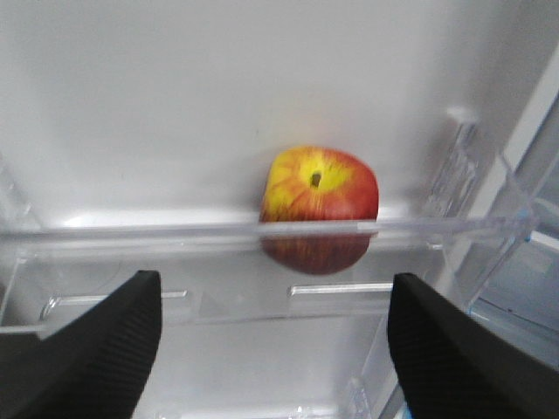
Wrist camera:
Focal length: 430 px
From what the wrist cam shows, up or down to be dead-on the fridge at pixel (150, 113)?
up
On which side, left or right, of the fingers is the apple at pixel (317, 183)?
right
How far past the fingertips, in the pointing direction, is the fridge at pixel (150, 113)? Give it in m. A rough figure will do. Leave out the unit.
0.14
